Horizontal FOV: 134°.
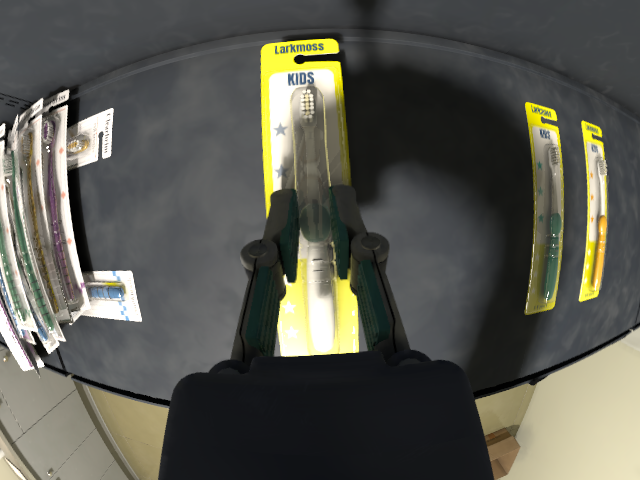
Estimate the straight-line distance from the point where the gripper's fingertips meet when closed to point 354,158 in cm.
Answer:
8.8

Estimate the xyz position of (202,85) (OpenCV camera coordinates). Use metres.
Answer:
(-0.099, -0.130, 0.192)

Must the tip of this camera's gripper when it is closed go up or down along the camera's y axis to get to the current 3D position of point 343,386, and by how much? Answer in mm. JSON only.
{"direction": "down", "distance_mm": 39}

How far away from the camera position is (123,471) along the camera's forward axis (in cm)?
133.2

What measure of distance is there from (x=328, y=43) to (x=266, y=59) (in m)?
0.04

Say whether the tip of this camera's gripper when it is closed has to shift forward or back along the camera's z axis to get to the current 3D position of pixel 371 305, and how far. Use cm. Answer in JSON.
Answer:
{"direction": "back", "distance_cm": 5.2}

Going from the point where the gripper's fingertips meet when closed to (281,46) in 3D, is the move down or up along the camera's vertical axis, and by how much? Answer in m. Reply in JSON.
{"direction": "up", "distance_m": 0.117}

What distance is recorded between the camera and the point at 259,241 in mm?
107

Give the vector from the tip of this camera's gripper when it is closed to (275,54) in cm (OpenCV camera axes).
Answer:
(-2.6, -11.0, 1.1)

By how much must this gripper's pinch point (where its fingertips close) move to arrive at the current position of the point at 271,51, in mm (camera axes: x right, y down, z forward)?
(-29, -113, 10)

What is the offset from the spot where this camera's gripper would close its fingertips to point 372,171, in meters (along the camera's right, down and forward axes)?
(0.043, -0.043, 0.066)

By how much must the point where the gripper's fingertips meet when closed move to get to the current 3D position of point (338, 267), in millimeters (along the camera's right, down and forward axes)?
(11, 20, -19)

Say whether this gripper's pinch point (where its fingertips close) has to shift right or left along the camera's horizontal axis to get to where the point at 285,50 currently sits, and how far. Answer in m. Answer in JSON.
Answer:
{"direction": "left", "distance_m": 0.019}

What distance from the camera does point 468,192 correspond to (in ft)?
0.67

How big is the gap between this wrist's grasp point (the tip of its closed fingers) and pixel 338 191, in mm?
19

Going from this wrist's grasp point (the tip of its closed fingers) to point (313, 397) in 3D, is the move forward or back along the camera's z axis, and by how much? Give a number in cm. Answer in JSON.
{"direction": "back", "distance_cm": 8.7}

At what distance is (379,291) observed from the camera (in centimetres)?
8.6

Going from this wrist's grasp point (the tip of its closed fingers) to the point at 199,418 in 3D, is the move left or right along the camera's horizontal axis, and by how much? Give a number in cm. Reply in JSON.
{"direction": "left", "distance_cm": 2.2}
